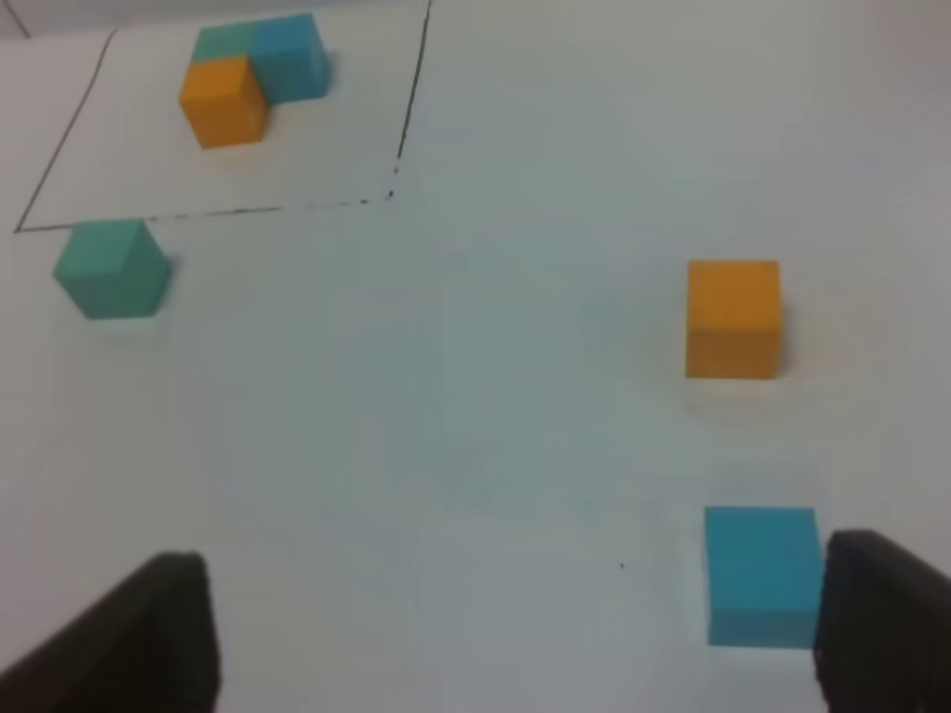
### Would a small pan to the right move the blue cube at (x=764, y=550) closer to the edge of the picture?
no

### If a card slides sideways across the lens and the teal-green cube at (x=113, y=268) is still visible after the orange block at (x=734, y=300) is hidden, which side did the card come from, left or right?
right

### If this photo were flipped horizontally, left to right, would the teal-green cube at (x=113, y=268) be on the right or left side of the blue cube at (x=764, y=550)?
right

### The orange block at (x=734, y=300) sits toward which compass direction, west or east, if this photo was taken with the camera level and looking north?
east

